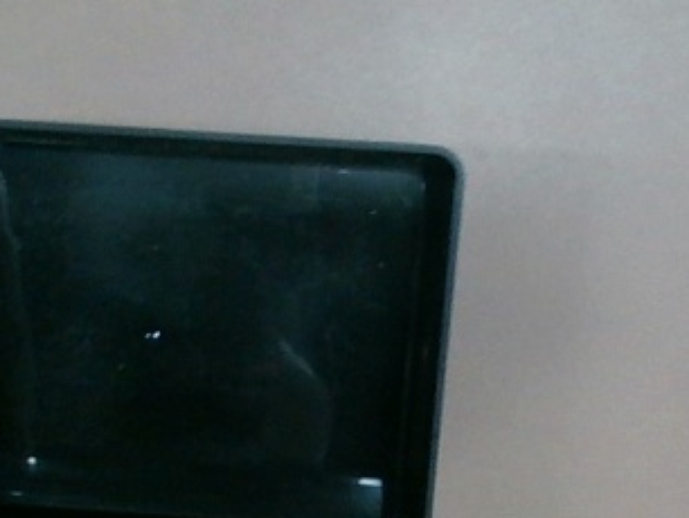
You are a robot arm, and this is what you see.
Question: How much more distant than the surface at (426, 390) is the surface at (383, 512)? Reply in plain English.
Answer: Depth difference is 7.2 cm.

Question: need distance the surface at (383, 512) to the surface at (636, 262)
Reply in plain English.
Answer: Around 20.8 cm.

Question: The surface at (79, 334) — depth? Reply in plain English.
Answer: Estimated at 51.1 cm.

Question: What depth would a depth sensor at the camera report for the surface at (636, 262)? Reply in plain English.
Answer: Depth: 49.6 cm.

